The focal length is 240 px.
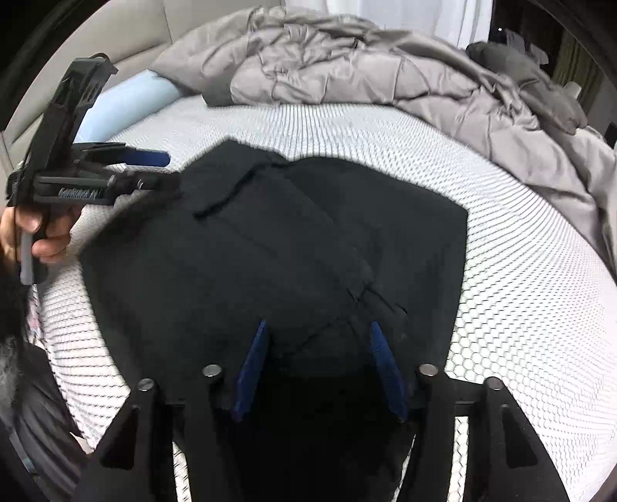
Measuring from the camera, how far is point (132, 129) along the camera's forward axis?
42.8 centimetres

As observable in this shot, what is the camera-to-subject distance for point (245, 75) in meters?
0.394

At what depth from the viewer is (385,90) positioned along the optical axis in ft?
1.301

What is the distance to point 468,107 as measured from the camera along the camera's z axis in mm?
331

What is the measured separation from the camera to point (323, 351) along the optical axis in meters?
0.116

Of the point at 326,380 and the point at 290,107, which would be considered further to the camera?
the point at 290,107

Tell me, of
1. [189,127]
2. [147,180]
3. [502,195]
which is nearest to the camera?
[147,180]

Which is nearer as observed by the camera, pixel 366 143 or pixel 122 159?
pixel 122 159

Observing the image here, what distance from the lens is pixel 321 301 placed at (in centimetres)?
12.9

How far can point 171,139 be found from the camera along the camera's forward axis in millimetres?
354

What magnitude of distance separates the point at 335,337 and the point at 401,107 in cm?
50.0

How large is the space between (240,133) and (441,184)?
324 millimetres

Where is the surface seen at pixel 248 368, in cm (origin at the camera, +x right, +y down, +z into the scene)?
(-2.3, 3.7, 7.7)

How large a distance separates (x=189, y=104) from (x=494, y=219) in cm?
72.2

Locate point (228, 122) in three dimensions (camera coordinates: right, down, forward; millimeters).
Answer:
(-165, -271, 377)

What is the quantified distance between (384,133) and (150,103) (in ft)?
2.258

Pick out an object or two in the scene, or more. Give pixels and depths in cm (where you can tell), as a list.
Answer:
- rumpled grey quilted duvet (347, 65): 40.0 cm
- folded black cloth pants (308, 239)
- rumpled grey quilt (366, 65): 38.4 cm
- white honeycomb-mesh bed (520, 270)
- light blue pillow (127, 104)

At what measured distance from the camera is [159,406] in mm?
55
